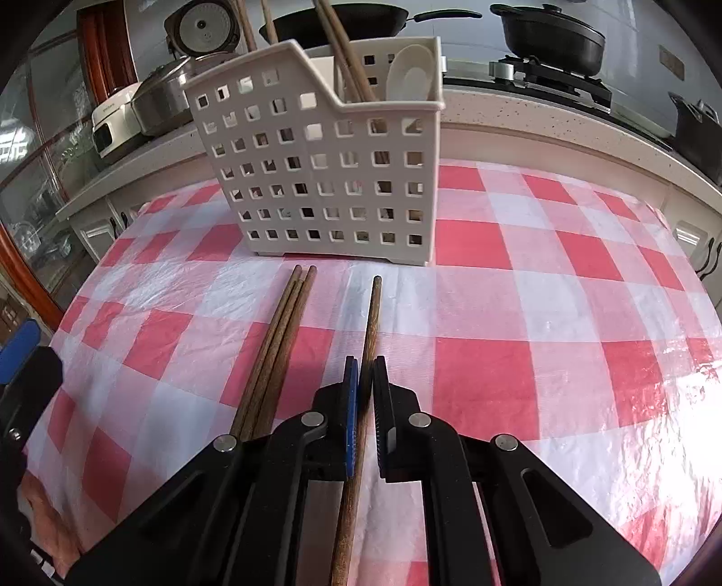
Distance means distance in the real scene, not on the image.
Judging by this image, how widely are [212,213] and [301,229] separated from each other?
0.593 feet

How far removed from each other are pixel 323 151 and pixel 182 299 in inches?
6.42

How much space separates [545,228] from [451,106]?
0.16 metres

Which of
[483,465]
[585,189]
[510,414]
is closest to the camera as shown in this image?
[483,465]

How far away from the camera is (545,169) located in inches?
10.79

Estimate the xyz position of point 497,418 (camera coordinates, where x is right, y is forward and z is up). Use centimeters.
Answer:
(6.5, 11.4, -5.8)

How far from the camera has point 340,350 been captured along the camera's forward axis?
15.1 centimetres

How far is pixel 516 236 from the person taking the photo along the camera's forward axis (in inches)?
7.83

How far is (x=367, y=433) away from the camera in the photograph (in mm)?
120

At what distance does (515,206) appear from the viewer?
228 mm

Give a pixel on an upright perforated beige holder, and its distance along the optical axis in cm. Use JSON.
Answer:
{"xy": [325, 180], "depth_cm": 14.9}

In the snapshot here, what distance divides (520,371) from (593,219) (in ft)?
0.71

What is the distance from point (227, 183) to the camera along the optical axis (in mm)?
163

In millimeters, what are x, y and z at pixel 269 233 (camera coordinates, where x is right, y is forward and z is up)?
(-69, 195, 48)

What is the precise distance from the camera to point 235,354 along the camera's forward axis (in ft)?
0.51

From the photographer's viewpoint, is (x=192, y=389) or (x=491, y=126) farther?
(x=491, y=126)

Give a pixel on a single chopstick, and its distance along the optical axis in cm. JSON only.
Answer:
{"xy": [371, 325], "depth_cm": 15.4}

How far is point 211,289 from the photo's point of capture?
199 millimetres

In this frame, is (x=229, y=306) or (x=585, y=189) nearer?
(x=229, y=306)
